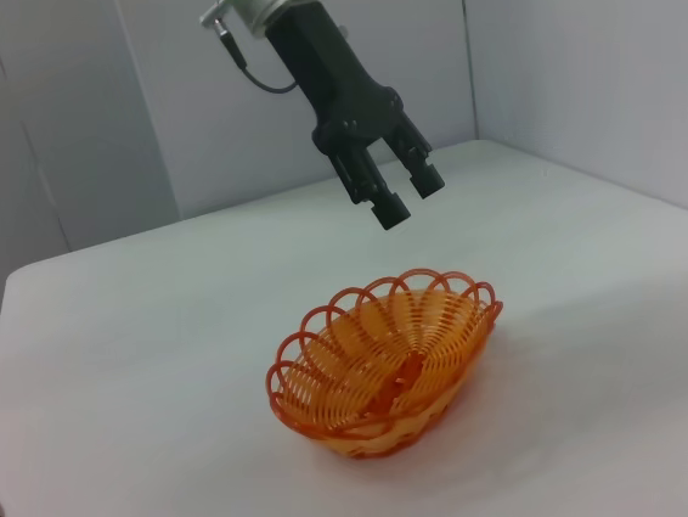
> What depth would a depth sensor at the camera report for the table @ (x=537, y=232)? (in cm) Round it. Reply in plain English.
The table @ (x=537, y=232) has a depth from the camera of 66 centimetres.
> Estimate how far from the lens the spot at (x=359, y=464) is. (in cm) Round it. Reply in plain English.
Looking through the camera, the spot at (x=359, y=464) is about 42 centimetres away.
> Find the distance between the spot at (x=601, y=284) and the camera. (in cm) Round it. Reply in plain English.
From where the picture was taken, the spot at (x=601, y=284) is about 55 centimetres away.
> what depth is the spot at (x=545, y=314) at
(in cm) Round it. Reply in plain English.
The camera's distance to the spot at (x=545, y=314) comes out to 53 centimetres.
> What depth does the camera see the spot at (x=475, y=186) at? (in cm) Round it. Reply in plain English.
The z-distance from the camera to the spot at (x=475, y=186) is 79 centimetres.
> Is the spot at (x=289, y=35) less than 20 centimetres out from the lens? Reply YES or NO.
NO.
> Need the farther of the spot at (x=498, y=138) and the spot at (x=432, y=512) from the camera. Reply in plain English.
As for the spot at (x=498, y=138) and the spot at (x=432, y=512), the farther away is the spot at (x=498, y=138).
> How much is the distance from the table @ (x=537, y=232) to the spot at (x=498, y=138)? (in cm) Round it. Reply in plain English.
Between the table @ (x=537, y=232) and the spot at (x=498, y=138), the distance is 28 centimetres.
